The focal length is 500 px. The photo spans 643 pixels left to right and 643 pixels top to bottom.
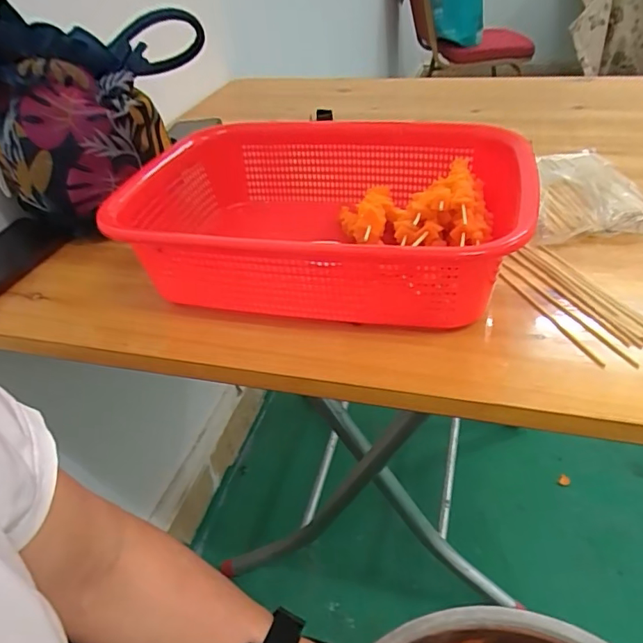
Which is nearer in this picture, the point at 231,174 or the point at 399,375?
the point at 399,375

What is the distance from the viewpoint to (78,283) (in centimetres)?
49.5

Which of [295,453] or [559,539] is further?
[295,453]

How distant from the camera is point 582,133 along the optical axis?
668 mm

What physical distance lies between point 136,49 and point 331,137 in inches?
8.01

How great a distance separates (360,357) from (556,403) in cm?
13.8

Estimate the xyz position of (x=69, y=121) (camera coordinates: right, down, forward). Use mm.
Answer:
(-229, -181, 483)

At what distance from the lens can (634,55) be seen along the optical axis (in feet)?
6.523

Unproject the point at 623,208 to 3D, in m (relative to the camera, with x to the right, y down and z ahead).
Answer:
(0.278, -0.104, 0.459)

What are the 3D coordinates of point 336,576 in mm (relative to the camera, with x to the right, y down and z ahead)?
(29, 507, 961)

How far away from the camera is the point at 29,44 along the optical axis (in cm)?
50.4

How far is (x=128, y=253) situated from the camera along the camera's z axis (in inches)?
20.55

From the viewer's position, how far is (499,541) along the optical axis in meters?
0.999

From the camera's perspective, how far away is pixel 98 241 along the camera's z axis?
545mm

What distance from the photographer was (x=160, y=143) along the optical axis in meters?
0.555

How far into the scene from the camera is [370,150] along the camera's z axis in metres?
0.512

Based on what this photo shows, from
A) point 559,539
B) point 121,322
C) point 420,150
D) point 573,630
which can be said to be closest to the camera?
point 573,630

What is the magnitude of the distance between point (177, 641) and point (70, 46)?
51.4 centimetres

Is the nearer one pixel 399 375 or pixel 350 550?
pixel 399 375

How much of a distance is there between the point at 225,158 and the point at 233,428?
2.379 ft

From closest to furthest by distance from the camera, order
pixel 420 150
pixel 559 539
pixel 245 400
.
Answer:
1. pixel 420 150
2. pixel 559 539
3. pixel 245 400

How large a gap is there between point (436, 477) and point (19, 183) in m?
0.925

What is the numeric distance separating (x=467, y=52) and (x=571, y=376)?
7.117 feet
